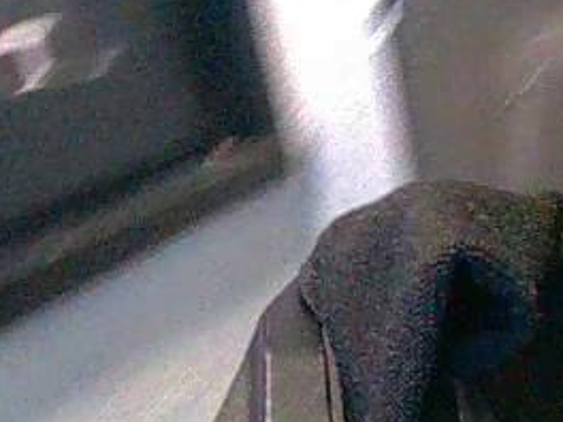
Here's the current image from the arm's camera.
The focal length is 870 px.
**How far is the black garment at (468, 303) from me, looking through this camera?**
8.4 cm.

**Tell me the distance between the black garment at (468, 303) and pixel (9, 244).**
38.0 cm.

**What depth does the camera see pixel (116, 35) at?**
52.1 cm.

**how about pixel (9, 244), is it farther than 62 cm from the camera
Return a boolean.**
False

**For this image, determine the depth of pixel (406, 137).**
42.0 cm.

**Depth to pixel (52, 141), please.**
46.8 cm.

